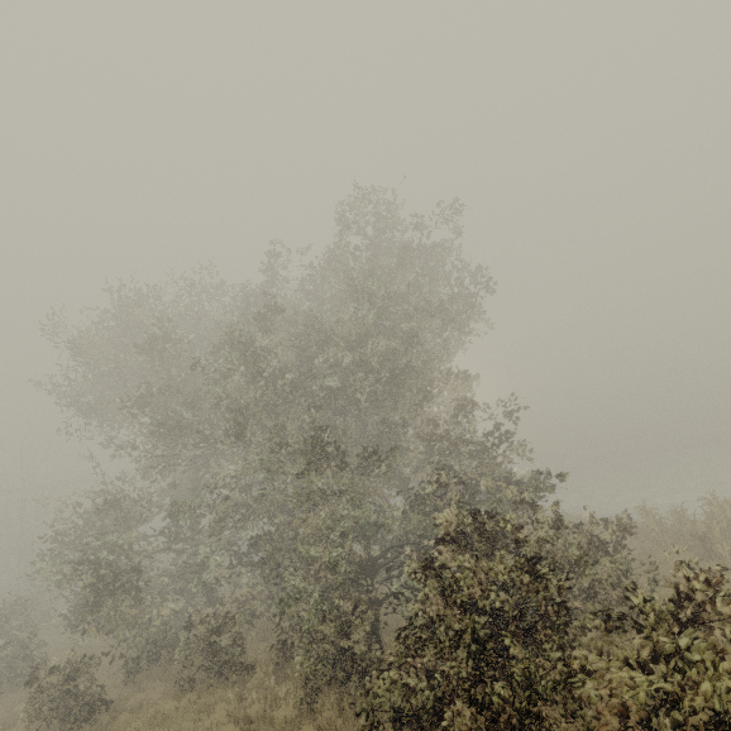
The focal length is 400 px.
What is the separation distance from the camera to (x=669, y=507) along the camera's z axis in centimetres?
2723

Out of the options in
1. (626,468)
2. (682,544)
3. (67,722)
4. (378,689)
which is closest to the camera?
(378,689)

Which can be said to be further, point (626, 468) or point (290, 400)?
point (626, 468)

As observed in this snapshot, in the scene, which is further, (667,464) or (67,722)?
(667,464)

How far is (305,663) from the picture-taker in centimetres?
1006

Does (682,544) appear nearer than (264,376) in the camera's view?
No

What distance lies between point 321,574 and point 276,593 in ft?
19.5

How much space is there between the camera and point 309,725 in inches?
373

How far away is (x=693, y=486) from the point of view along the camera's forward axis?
33.9 meters

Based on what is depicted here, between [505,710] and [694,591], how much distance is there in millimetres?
3062

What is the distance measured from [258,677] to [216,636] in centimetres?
193

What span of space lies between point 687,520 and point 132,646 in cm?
2117

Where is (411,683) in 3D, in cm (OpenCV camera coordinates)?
(83, 590, 734)

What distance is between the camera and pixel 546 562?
9126 mm

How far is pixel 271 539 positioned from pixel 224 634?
329cm

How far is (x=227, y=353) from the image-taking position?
44.6ft

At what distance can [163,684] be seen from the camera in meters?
13.7

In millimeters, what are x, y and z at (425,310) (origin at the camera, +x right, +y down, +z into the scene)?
(2001, -1853, 14015)

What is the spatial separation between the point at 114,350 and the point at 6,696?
587 inches

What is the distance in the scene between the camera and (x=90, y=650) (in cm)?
1849

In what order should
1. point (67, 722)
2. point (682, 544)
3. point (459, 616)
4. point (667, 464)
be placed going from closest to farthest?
point (459, 616), point (67, 722), point (682, 544), point (667, 464)

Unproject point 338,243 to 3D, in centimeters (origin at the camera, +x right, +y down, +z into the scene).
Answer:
(-106, -444, 1496)
